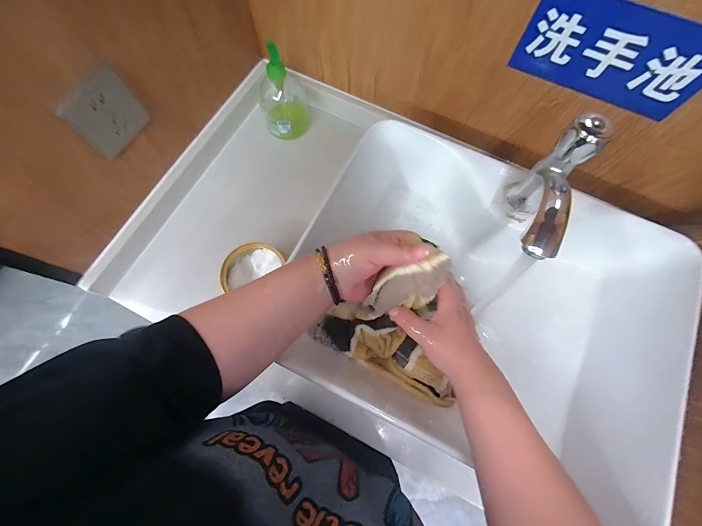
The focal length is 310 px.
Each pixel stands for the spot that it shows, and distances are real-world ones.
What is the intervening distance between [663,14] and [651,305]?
32.8cm

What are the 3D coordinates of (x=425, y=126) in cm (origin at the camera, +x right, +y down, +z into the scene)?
(13.4, -24.7, 55.6)

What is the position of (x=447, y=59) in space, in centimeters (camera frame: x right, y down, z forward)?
(13.7, -29.1, 44.0)

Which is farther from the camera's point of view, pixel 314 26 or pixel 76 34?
pixel 314 26

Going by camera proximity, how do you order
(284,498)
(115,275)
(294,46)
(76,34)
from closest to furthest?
(284,498), (76,34), (115,275), (294,46)

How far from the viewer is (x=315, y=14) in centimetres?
48.0

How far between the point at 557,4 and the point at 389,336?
428 millimetres

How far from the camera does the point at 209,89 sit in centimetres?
53.2

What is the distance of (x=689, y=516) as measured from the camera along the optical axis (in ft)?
1.149

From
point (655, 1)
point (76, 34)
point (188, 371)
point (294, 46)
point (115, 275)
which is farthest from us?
point (294, 46)

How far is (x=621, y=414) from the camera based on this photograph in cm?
38.0

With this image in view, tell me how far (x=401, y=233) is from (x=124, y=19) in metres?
0.426

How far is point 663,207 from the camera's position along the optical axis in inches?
18.71

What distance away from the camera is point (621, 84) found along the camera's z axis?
1.207ft

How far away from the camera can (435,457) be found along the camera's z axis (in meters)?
0.435

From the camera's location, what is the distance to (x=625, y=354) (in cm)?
40.3

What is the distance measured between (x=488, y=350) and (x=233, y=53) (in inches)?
25.76

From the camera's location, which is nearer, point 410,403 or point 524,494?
point 524,494

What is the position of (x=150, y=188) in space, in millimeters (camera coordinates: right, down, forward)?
(-332, -123, 509)

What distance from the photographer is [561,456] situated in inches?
15.86

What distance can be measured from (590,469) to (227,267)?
1.803 ft

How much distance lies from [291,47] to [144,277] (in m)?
0.480

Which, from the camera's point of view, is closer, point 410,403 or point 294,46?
point 410,403
